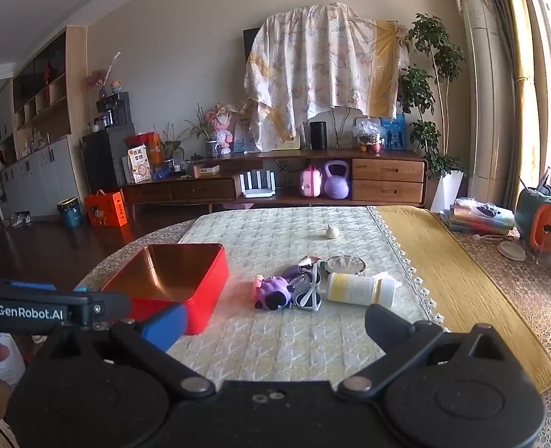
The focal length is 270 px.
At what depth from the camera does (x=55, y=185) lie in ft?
8.19

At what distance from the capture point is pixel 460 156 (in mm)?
1639

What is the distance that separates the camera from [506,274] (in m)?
0.42

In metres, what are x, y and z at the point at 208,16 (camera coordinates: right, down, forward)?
(-0.564, -1.781, 1.795)

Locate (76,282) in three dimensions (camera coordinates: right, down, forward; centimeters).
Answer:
(-132.4, 36.5, 144.8)

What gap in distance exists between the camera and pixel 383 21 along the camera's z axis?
1.50 metres

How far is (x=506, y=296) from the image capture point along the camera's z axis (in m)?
0.36

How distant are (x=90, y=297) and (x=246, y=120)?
85.10 inches

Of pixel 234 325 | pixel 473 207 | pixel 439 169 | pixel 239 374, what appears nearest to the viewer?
pixel 239 374

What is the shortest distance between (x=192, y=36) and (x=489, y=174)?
2.54m

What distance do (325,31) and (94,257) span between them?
7.824 feet

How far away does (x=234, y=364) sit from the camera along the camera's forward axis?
32.1 centimetres

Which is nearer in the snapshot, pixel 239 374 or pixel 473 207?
pixel 239 374

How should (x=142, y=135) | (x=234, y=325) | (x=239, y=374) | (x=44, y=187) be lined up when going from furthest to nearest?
1. (x=44, y=187)
2. (x=142, y=135)
3. (x=234, y=325)
4. (x=239, y=374)

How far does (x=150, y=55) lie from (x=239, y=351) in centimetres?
268.3

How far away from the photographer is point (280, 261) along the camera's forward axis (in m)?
0.56

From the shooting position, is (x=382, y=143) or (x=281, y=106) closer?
(x=382, y=143)

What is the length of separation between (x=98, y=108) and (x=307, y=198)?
2307 millimetres

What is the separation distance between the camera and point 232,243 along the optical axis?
25.85 inches

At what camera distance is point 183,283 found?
20.23 inches

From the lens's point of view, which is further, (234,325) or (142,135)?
(142,135)

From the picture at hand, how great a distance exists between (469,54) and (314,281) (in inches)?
77.38

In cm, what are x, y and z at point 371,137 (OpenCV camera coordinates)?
(65.3, -59.9, 174.8)
